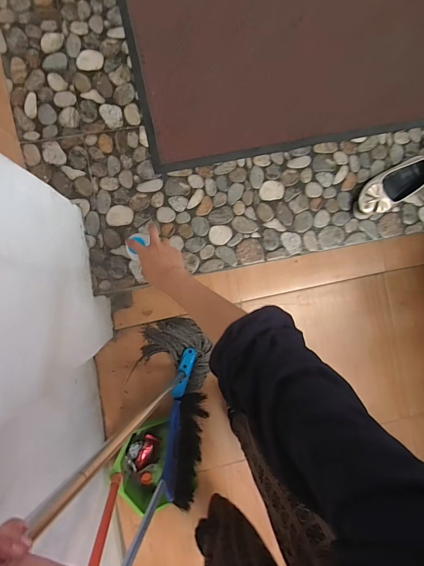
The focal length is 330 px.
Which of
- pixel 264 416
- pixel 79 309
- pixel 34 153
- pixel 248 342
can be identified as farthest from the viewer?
pixel 34 153

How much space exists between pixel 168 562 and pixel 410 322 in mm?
1082

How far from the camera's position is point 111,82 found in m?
0.821

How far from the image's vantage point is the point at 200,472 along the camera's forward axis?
107.4 cm

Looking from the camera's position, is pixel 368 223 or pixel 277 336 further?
pixel 368 223

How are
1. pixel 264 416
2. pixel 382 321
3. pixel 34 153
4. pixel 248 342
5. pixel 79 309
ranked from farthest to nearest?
pixel 382 321 → pixel 34 153 → pixel 79 309 → pixel 248 342 → pixel 264 416

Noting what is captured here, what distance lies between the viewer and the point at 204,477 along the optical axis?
1068 millimetres

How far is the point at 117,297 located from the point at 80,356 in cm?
27.5

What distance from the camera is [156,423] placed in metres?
1.032

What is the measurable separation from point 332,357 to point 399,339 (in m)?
0.231

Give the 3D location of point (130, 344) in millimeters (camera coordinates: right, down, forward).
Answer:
(-250, 188, 1027)

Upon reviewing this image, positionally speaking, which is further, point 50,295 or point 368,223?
point 368,223

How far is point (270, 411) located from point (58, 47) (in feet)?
3.208

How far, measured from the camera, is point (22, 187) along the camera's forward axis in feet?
1.648

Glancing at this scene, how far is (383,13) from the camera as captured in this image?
2.738ft

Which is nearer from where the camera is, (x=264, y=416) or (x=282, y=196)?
(x=264, y=416)

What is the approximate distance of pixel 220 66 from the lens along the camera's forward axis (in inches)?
34.57

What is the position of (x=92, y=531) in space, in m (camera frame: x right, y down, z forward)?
(-0.272, 0.562, 0.772)

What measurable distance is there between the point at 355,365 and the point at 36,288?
1018 millimetres

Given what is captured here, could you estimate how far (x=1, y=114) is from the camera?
0.753 m

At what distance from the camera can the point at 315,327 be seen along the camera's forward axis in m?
1.102

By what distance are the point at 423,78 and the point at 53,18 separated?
96.9 centimetres

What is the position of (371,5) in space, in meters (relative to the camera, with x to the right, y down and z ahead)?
(0.422, -0.735, 0.831)
